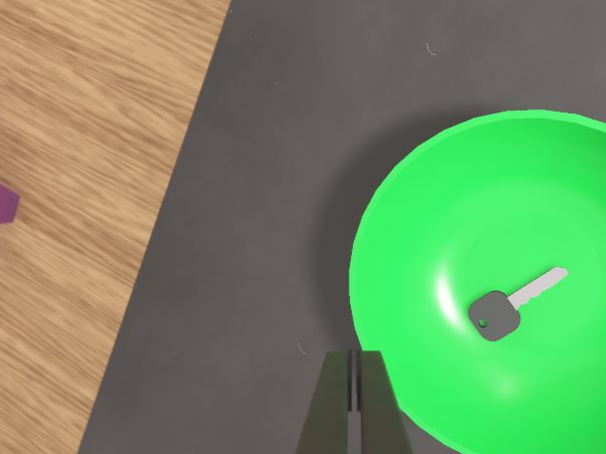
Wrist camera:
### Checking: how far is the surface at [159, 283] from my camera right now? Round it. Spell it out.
Thirty-seven centimetres

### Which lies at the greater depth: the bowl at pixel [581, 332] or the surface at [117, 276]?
The surface at [117, 276]

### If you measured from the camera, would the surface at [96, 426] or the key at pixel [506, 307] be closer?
The key at pixel [506, 307]

